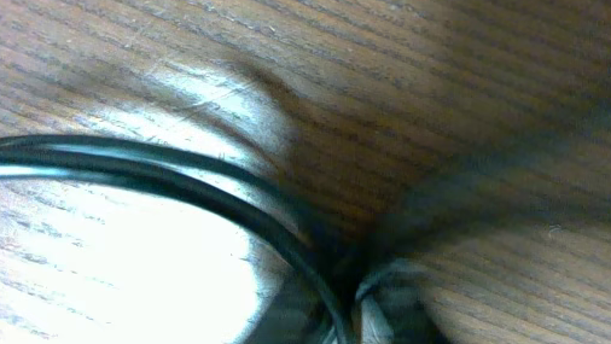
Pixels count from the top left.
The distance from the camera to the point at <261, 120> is 9cm.
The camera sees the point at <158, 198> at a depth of 10cm.
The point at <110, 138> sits 9cm from the camera.
